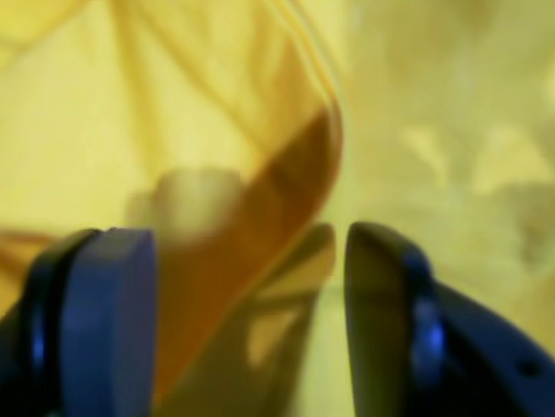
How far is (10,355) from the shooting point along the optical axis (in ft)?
0.276

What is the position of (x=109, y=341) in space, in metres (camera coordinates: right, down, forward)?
(-0.021, 0.017, 0.083)

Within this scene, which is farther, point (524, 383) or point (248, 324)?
point (248, 324)

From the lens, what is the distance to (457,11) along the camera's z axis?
0.162 meters

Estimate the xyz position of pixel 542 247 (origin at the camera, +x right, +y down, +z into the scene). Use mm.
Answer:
(63, 10, 163)

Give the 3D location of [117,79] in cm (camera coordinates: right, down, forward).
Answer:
(-3.7, -2.9, 15.6)

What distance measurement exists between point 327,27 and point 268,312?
6.6 centimetres

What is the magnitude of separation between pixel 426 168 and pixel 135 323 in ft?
0.289

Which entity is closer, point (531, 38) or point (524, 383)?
point (524, 383)

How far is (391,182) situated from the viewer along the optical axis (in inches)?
6.27

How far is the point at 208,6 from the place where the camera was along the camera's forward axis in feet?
0.511

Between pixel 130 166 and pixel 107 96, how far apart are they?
17 millimetres

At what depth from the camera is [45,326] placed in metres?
0.084

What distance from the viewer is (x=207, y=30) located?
156 mm

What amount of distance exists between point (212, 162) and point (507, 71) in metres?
0.071

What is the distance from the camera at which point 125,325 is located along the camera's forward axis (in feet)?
0.299

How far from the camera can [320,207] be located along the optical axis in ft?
0.511

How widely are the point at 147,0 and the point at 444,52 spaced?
68 mm

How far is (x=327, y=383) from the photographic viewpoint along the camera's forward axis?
0.488 feet

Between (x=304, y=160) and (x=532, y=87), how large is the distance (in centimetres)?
5.6
